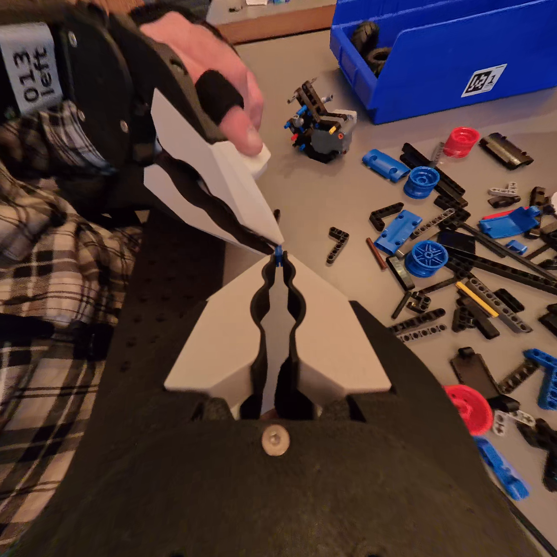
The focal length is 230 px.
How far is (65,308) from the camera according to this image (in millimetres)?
188

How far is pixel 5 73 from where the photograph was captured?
110 millimetres

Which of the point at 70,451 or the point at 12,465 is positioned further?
the point at 70,451

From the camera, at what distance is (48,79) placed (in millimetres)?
130

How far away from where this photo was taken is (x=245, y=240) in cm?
15.0

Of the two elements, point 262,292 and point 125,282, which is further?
point 125,282

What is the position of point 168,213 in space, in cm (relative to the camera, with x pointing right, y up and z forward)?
(-8.1, 4.8, 17.1)

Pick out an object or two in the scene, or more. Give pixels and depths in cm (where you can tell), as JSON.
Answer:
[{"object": "small blue pin", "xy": [278, 256]}, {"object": "table", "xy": [301, 193], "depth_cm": 29.6}, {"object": "blue bin", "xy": [452, 90], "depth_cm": 30.9}, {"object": "partial assembly", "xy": [321, 128], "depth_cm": 28.5}]

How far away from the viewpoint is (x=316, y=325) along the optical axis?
0.273ft

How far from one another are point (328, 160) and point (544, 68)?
300 millimetres

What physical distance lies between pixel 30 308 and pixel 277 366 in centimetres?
19.8

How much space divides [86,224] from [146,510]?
1.044ft

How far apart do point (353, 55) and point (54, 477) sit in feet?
1.88

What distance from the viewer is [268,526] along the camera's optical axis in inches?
1.53

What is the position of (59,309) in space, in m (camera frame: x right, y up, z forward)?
(-0.174, -0.025, 0.185)

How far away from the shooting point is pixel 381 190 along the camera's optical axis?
283 millimetres

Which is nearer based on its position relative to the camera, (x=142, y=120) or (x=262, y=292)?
(x=262, y=292)

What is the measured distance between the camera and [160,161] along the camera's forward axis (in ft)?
0.49
